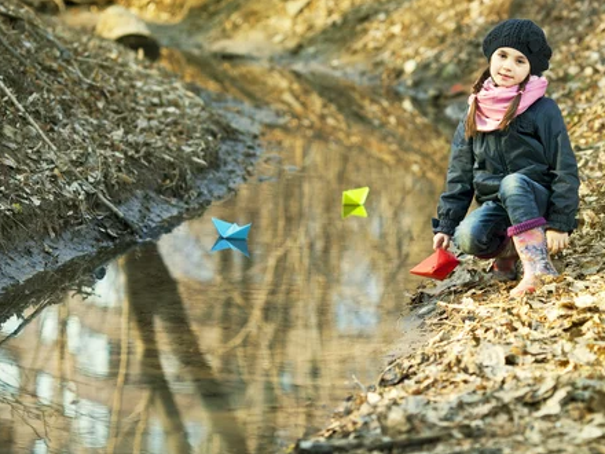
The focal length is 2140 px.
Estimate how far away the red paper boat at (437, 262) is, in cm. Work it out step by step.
Endpoints: (418, 275), (450, 251)
Physical size ~ 23.8 cm
Size in the image = sqrt((450 - 418)**2 + (275 - 251)**2) = 40 px
Distance = focal length * physical size / size in the image = 2140 * 23.8 / 40 = 1273.3 cm
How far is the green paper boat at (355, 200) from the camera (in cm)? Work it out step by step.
Endpoints: (362, 186), (362, 217)
Physical size ~ 27.0 cm
Size in the image = 217 - 186 = 31 px
Distance = focal length * physical size / size in the image = 2140 * 27.0 / 31 = 1863.9 cm
